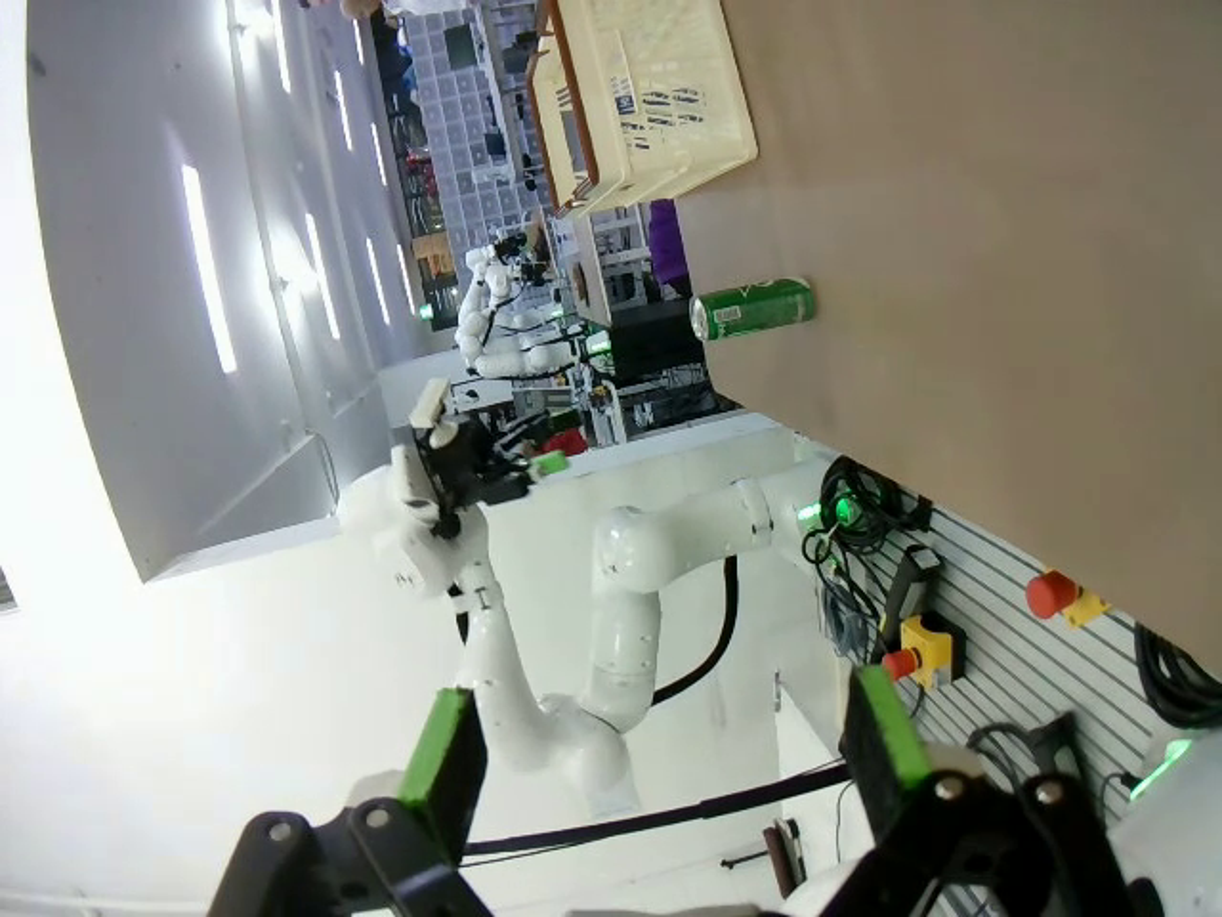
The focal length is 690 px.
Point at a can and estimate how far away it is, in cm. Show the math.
Location: (749, 308)
Edge pixels: (748, 284), (758, 331)
Size in pixels = √((758 − 748)² + (331 − 284)²) = 48 px
Real size ≈ 5.2 cm
Distance from the camera = focal length × real size / size in pixels = 690 × 5.2 / 48 = 74.8 cm
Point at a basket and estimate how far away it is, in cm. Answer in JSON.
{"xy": [640, 86], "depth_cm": 69.9}
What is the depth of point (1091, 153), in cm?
30.1
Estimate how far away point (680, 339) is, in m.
3.623
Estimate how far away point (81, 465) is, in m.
1.720
